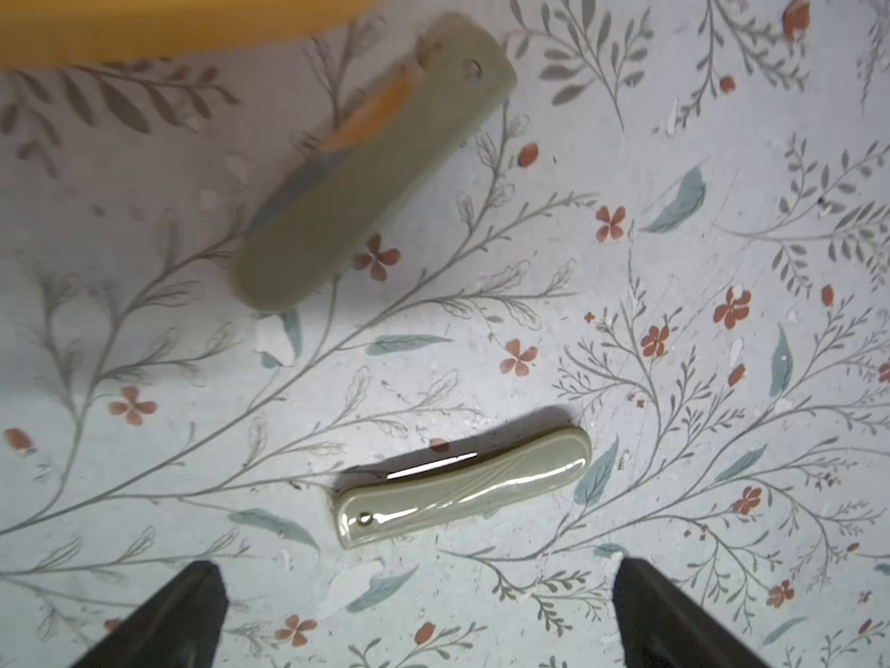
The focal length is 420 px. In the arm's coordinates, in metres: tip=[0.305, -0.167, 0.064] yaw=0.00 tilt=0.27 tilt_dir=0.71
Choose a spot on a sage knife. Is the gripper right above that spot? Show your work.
Sage knife: pixel (463, 484)
Going straight down, the gripper lands at: (395, 446)
Gap right in the picture ≈ 0.026 m
Gap up in the picture ≈ -0.018 m
Picture right, in the arm's axes = (cos(yaw), sin(yaw)) = (cos(0.00), sin(0.00)) = (1.000, 0.000)
Picture up, in the arm's axes = (-sin(yaw), cos(yaw)) = (0.000, 1.000)
Move = gap right · picture right + gap up · picture up = 0.026 · (1.000, 0.000) + (-0.018) · (0.000, 1.000) = (0.026, -0.018) m
Goal = tip + move = (0.305, -0.167) + (0.026, -0.018) = (0.331, -0.185) m
Distance to move = √(0.026² + (-0.018)²) = 0.032 m
Lined up (within 0.02 m)? 0.032 ≥ 0.02, so no
